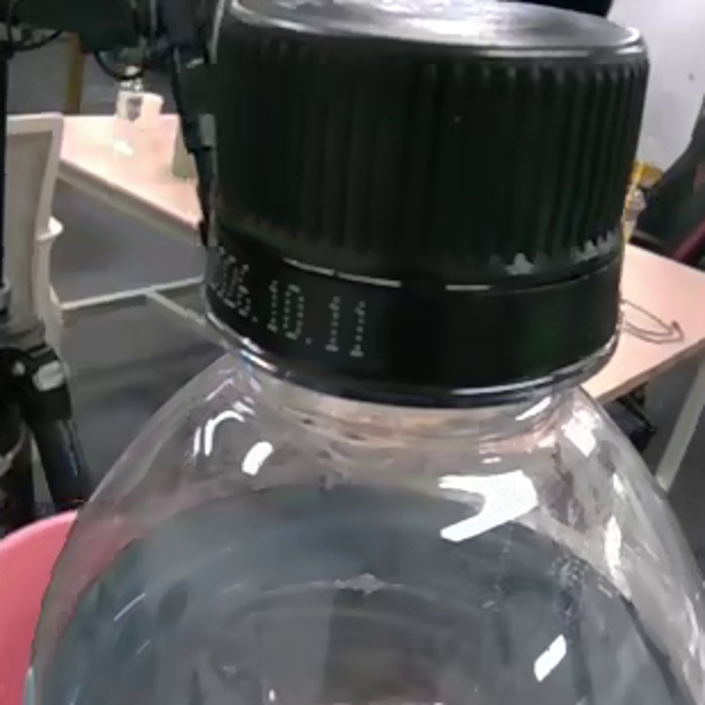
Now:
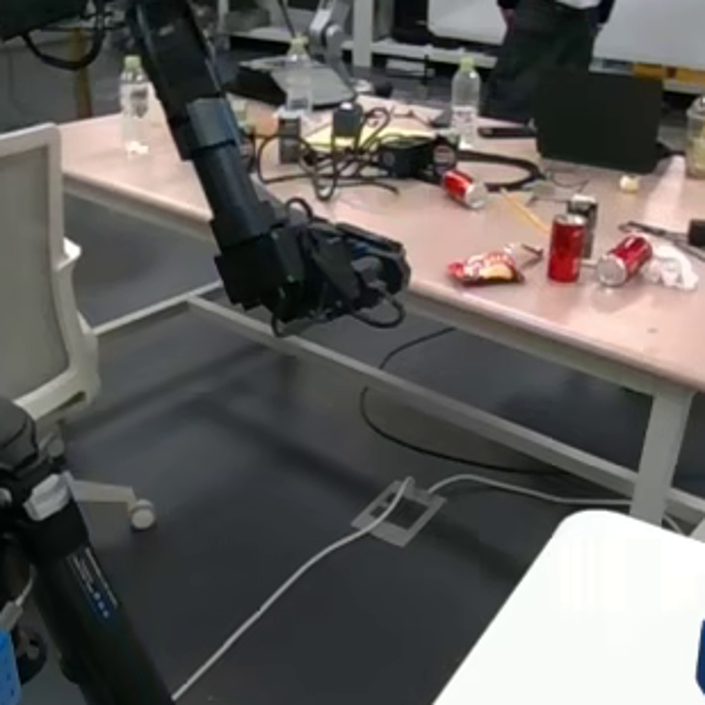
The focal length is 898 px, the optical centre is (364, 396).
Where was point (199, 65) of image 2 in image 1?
[210, 91]
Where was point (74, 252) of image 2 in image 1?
[56, 228]
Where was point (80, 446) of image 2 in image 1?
hidden
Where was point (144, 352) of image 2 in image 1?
[96, 336]
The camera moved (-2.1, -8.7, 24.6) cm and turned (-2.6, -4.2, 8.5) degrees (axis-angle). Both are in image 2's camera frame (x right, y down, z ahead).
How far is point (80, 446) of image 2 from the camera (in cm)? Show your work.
In image 1: hidden, so can't triangulate
Depth by eye: about 242.0 cm
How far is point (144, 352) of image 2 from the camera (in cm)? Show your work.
In image 1: (96, 336)
Lens distortion: small
With the camera's turn undone = (96, 336) rotated by (2.6, 4.2, -8.5) degrees = (157, 331)
Parallax in y = 331 - 352 = -21 px
Pixels from centre = 331 - 396 = -65 px
Depth = (focal length * move down - pixels from centre * move ahead) / parallax = (898 * (-8.7) - (-65) * 24.6) / (-21) = (-7812.6 - (-1599)) / (-21) = -6213.6 / (-21) = 295.9 cm
